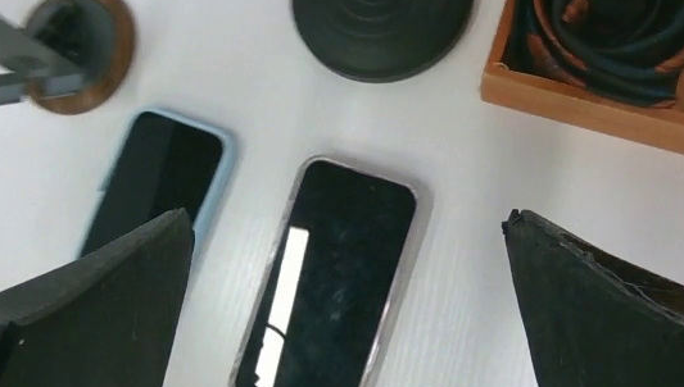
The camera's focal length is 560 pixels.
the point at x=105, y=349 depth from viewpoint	10.0 centimetres.
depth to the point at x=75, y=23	36.6 centimetres.
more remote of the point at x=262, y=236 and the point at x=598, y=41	The point at x=262, y=236.
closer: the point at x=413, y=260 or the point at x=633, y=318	The point at x=633, y=318.
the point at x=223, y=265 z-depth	34.0 centimetres.
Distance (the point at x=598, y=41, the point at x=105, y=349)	23.9 centimetres.
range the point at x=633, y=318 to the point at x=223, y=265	28.3 centimetres.
